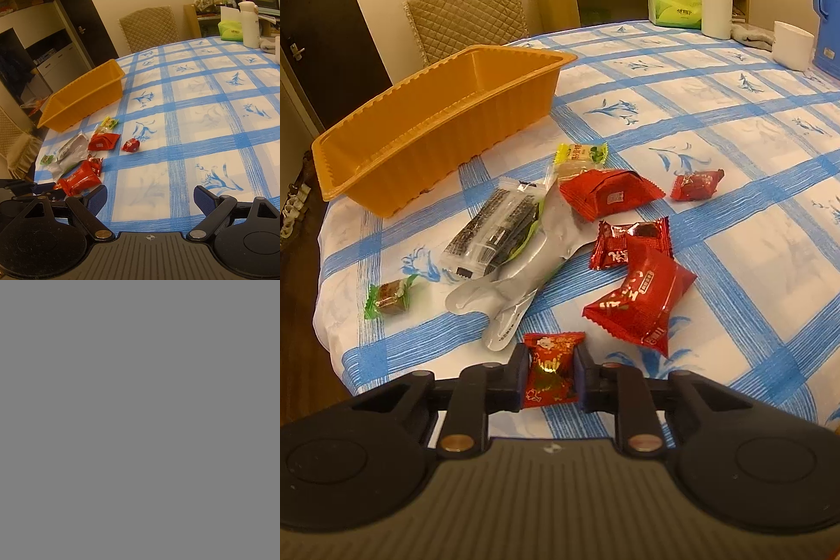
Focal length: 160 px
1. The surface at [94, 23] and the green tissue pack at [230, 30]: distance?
2966 mm
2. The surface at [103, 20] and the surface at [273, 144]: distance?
1605 mm
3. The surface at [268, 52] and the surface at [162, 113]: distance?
467 mm
